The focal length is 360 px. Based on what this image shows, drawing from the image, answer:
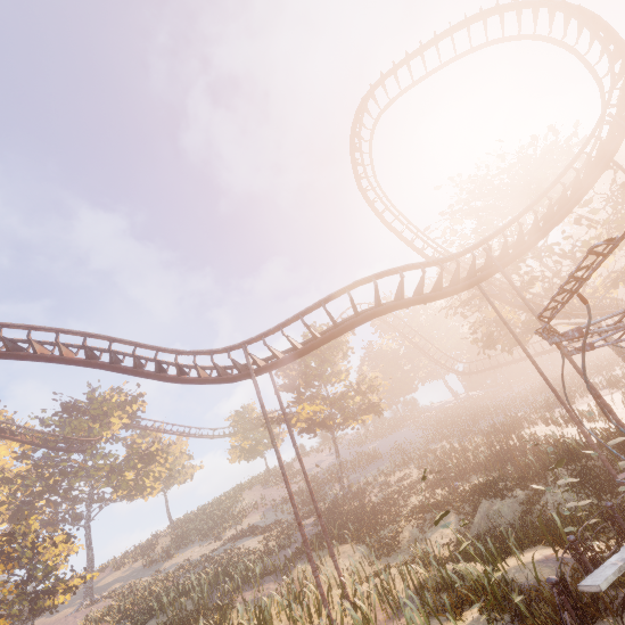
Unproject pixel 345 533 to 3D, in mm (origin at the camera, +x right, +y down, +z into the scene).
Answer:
(1938, 12792, 20480)

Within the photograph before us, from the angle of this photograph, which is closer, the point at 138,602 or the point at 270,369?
the point at 270,369

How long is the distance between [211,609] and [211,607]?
712mm

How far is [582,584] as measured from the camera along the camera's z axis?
474 centimetres

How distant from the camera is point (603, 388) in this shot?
31.2m

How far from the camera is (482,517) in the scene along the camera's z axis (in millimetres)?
15343

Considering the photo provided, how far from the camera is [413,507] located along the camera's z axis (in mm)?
22322

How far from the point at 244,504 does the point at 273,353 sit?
41552mm

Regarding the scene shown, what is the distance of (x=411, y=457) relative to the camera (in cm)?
3482

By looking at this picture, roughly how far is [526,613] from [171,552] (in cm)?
4067

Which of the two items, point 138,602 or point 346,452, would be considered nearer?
point 138,602

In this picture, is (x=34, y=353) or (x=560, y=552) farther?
(x=34, y=353)

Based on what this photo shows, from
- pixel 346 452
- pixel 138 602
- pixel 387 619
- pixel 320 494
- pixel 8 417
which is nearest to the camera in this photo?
pixel 387 619

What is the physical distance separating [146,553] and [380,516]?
31.0 m

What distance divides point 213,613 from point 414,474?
1974 cm

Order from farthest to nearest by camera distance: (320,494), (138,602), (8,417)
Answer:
(8,417)
(320,494)
(138,602)

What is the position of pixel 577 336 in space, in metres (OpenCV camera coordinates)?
(3.90, 0.37, 5.26)

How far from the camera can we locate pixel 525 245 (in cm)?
1531

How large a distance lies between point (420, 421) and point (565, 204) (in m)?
47.4

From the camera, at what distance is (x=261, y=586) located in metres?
18.1

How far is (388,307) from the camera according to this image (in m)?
13.9

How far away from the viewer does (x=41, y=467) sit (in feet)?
105

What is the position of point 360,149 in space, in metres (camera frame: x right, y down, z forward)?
(2.91, -9.68, 22.19)
